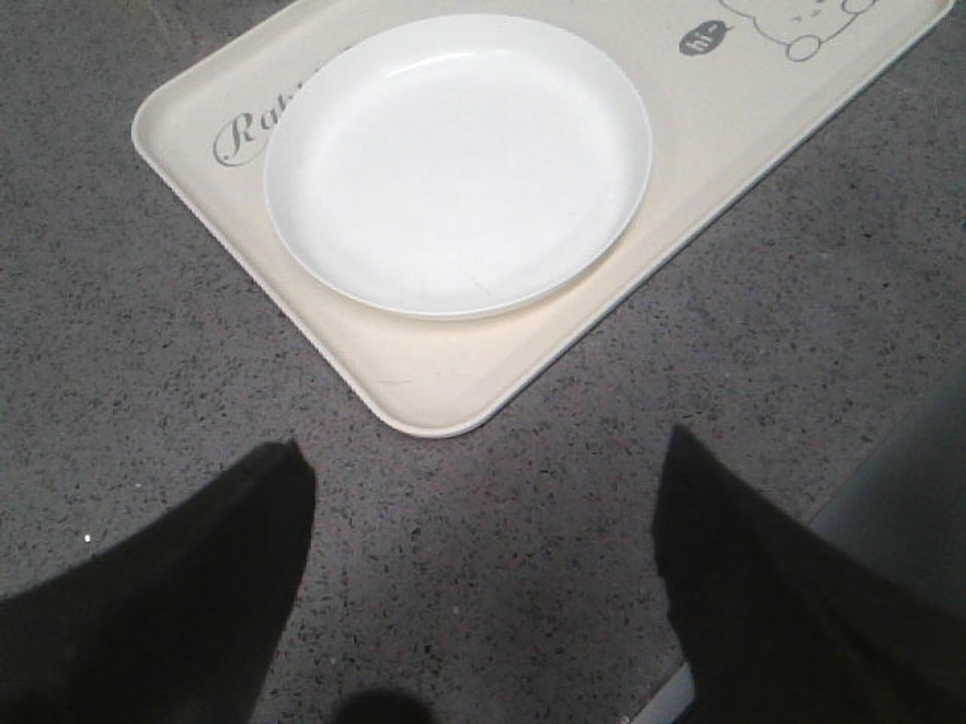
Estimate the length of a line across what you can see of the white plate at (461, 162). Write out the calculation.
Physical size: about 18.2 cm
Opposite edges: (266, 166), (649, 166)
Apparent size = 649 - 266 = 383 px
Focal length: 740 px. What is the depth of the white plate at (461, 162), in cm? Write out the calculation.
Depth = focal length * physical size / apparent size = 740 * 18.2 / 383 = 35.2 cm
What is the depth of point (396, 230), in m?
0.35
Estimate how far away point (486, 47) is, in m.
0.40
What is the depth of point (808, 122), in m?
0.36
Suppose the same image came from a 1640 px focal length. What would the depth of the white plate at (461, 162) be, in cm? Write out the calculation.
Depth = focal length * physical size / apparent size = 1640 * 18.2 / 383 = 77.9 cm
